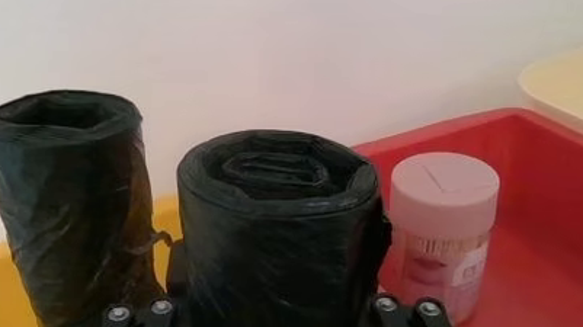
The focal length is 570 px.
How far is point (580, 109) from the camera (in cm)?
45.4
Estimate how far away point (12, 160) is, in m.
0.16
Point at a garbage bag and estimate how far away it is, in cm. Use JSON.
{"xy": [61, 151], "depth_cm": 16.0}
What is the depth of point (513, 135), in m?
0.38
